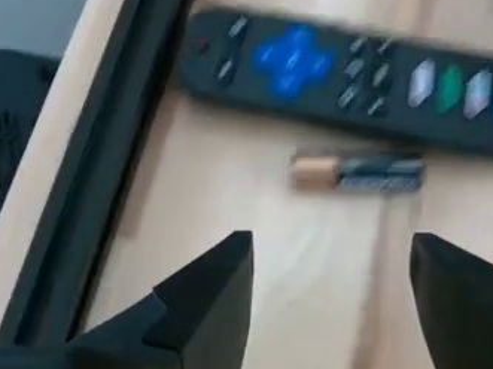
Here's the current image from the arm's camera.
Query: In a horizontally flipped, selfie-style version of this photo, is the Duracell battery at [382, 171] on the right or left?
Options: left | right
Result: left
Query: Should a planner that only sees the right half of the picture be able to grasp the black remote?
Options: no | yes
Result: yes
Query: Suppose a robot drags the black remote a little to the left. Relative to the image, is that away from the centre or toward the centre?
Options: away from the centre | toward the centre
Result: toward the centre
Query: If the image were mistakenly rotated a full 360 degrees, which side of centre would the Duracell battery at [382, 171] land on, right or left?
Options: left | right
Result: right
